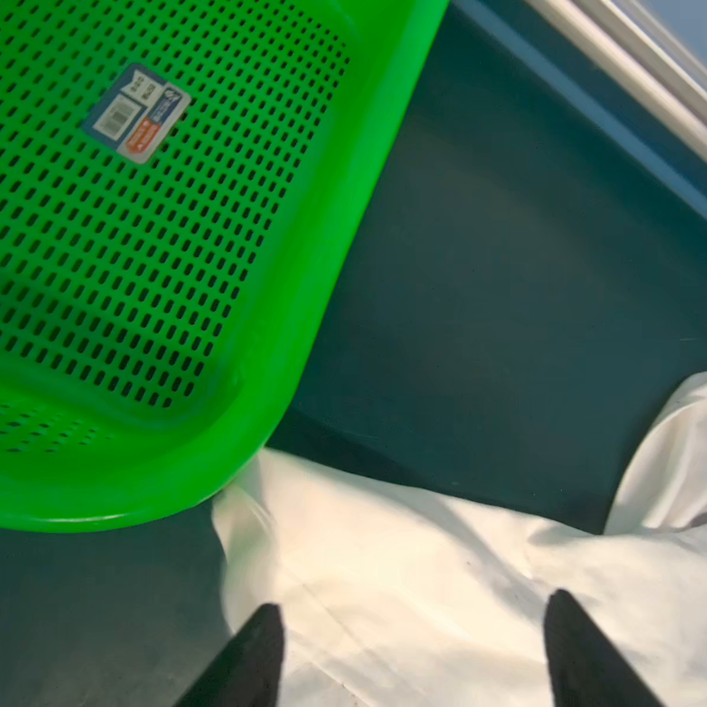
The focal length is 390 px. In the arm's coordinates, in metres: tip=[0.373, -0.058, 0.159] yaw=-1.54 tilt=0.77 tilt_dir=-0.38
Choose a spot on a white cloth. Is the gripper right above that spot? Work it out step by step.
White cloth: pixel (410, 580)
Going straight down, the gripper lands at: (313, 523)
Gap right in the image ≈ 0.059 m
Gap up in the image ≈ -0.034 m
Image right, in the arm's axes = (cos(yaw), sin(yaw)) = (cos(-1.54), sin(-1.54)) = (0.031, -1.000)
Image up, in the arm's axes = (-sin(yaw), cos(yaw)) = (1.000, 0.031)
Move = gap right × image right + gap up × image up = 0.059 × (0.031, -1.000) + (-0.034) × (1.000, 0.031) = (-0.032, -0.060) m
New position = tip + move = (0.373, -0.058) + (-0.032, -0.060) = (0.341, -0.118) m
Distance to move = √((-0.032)² + (-0.060)²) = 0.068 m
Lined up (within 0.02 m)? 0.068 ≥ 0.02, so no
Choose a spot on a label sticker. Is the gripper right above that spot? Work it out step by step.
Label sticker: pixel (142, 104)
Going straight down, the gripper lands at: (313, 523)
Gap right in the image ≈ -0.110 m
Gap up in the image ≈ 0.224 m
Image right, in the arm's axes = (cos(yaw), sin(yaw)) = (cos(-1.54), sin(-1.54)) = (0.031, -1.000)
Image up, in the arm's axes = (-sin(yaw), cos(yaw)) = (1.000, 0.031)
Move = gap right × image right + gap up × image up = -0.110 × (0.031, -1.000) + 0.224 × (1.000, 0.031) = (0.221, 0.117) m
New position = tip + move = (0.373, -0.058) + (0.221, 0.117) = (0.594, 0.059) m
Distance to move = √(0.221² + 0.117²) = 0.250 m
Lined up (within 0.02 m)? 0.250 ≥ 0.02, so no
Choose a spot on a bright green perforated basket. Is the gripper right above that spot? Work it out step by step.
Bright green perforated basket: pixel (88, 303)
Going straight down, the gripper lands at: (313, 523)
Gap right in the image ≈ -0.124 m
Gap up in the image ≈ 0.111 m
Image right, in the arm's axes = (cos(yaw), sin(yaw)) = (cos(-1.54), sin(-1.54)) = (0.031, -1.000)
Image up, in the arm's axes = (-sin(yaw), cos(yaw)) = (1.000, 0.031)
Move = gap right × image right + gap up × image up = -0.124 × (0.031, -1.000) + 0.111 × (1.000, 0.031) = (0.107, 0.127) m
New position = tip + move = (0.373, -0.058) + (0.107, 0.127) = (0.480, 0.069) m
Distance to move = √(0.107² + 0.127²) = 0.166 m
Lined up (within 0.02 m)? 0.166 ≥ 0.02, so no
